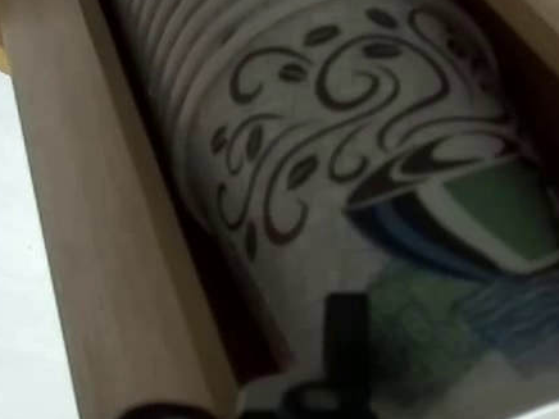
The extra depth of the spot at [3, 332] over the spot at [222, 233] is 47.1 centimetres.
The distance from the camera to the spot at [516, 291] is 17.7 centimetres.
The estimated depth of the cups at [332, 83] from the camera is 21.6 centimetres.
In the real scene, the spot at [494, 96] and the cups at [332, 83] are separated by 3.9 centimetres, point to point.
The image puts the spot at [494, 96] at a depth of 22.1 centimetres.
From the viewpoint of this photo, the spot at [392, 363] is 17.6 centimetres away.
The distance from the spot at [266, 222] to the spot at [298, 164] is 1.5 centimetres.
